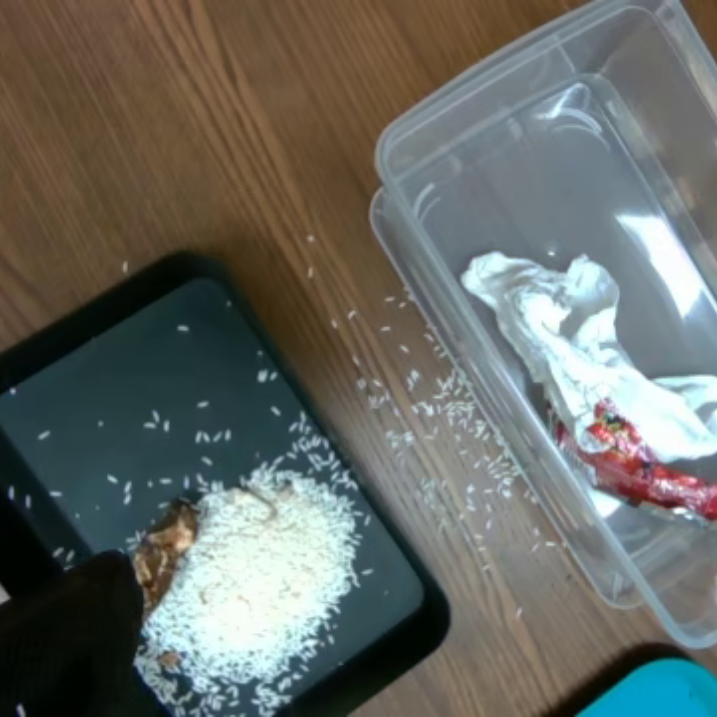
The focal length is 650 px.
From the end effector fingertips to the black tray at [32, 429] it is 14.4 inches.
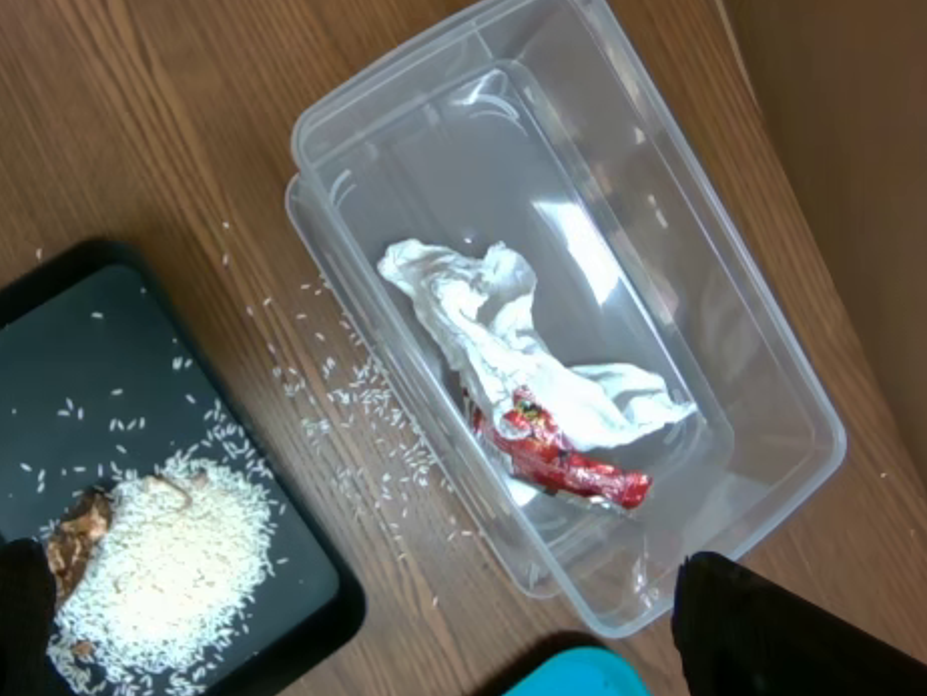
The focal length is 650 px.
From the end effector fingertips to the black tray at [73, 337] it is 13.3 inches.
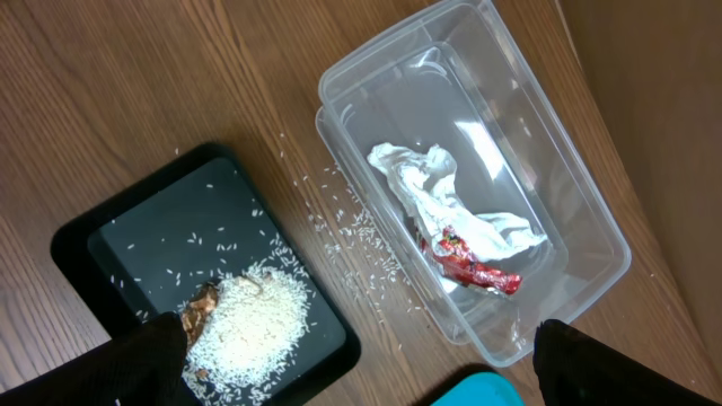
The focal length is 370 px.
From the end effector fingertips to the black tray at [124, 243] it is 14.4 inches.
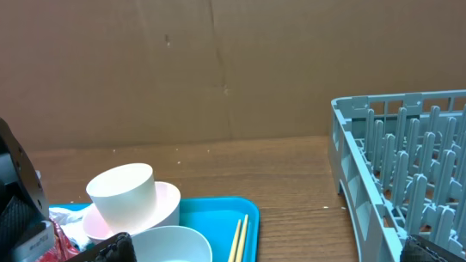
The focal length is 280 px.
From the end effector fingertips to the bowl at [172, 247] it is 10.0 inches.
